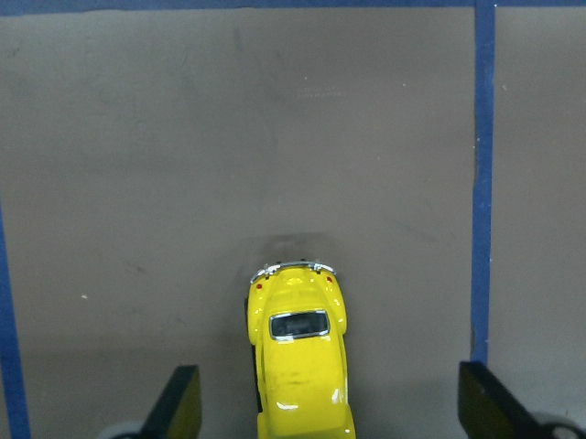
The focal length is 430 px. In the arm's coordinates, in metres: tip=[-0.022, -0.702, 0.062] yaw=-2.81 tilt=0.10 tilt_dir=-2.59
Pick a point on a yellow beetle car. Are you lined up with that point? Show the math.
Yellow beetle car: pixel (296, 308)
Where the gripper would land: (319, 353)
Gap right in the picture ~ -0.009 m
Gap up in the picture ~ 0.017 m
Picture right, in the arm's axes = (cos(yaw), sin(yaw)) = (cos(-2.81), sin(-2.81)) = (-0.946, -0.326)
Picture up, in the arm's axes = (-sin(yaw), cos(yaw)) = (0.326, -0.946)
Move = gap right * picture right + gap up * picture up = -0.009 * (-0.946, -0.326) + 0.017 * (0.326, -0.946) = (0.014, -0.013) m
Goal = tip + move = (-0.022, -0.702) + (0.014, -0.013) = (-0.008, -0.715) m
Distance to move = sqrt(0.014**2 + (-0.013)**2) = 0.019 m
Lined up (within 0.02 m)? 0.019 < 0.02, so yes
